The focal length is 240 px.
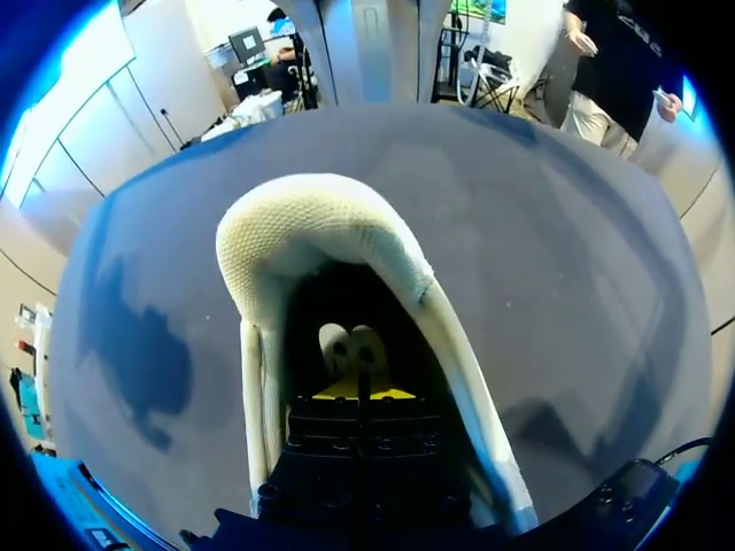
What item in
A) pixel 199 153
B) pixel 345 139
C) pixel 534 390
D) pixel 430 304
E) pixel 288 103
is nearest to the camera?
pixel 430 304

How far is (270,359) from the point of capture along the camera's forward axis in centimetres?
7.1

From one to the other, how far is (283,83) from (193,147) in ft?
6.944

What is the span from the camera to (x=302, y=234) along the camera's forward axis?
52 mm

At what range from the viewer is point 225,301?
0.168 m

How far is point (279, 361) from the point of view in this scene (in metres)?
0.073

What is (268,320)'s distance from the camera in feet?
0.223

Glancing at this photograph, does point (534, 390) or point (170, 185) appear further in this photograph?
point (170, 185)

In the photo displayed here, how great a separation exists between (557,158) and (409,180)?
229 millimetres

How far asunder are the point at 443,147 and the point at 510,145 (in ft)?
0.319

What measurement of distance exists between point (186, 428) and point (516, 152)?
0.431 m

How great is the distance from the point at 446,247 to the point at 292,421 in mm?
151

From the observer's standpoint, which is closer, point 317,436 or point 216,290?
point 317,436

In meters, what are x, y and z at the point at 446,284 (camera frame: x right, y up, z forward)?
(0.055, -0.002, 0.160)

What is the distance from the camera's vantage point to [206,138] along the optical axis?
150.8 cm

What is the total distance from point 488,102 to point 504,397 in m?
2.455

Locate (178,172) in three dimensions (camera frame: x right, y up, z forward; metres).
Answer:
(-0.295, 0.171, 0.270)

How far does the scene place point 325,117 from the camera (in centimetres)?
27.1

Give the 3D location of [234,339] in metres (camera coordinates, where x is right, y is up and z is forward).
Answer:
(-0.095, -0.042, 0.155)

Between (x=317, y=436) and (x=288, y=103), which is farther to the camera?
(x=288, y=103)

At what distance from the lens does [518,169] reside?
8.11 inches

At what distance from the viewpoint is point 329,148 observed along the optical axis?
0.235 m

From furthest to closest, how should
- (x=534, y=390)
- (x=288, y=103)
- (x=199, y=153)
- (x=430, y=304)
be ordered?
(x=288, y=103) → (x=199, y=153) → (x=534, y=390) → (x=430, y=304)
